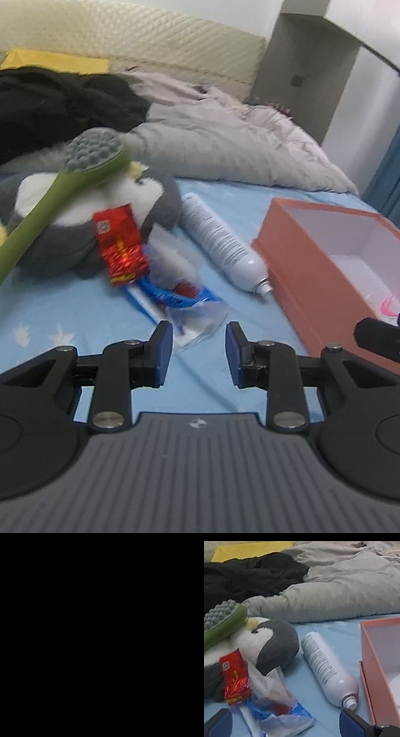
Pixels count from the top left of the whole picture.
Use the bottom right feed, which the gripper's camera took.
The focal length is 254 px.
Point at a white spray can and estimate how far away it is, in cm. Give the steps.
Pixel: (329, 671)
Edge pixels: (317, 682), (342, 664)
Apparent span = √((342 − 317)² + (682 − 664)²) = 31 px
Real span ≈ 5.6 cm
Distance from the camera = focal length × real span ÷ apparent span = 254 × 5.6 ÷ 31 = 45.9 cm
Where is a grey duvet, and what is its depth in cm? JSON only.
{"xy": [367, 589], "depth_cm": 68.1}
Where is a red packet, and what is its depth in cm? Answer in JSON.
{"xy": [236, 681], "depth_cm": 45.9}
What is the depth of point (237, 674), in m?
0.470
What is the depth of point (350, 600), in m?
0.682
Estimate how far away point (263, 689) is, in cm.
39.2
